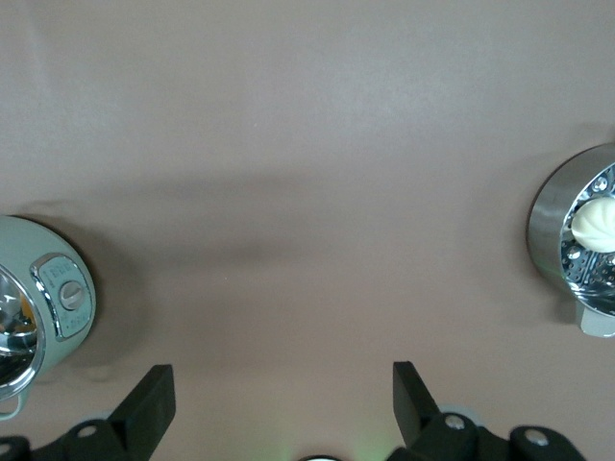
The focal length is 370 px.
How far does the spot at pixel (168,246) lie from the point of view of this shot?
57.8 cm
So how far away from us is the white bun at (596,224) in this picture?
51.7 cm
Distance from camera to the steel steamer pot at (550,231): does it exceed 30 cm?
yes
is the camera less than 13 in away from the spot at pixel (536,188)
no
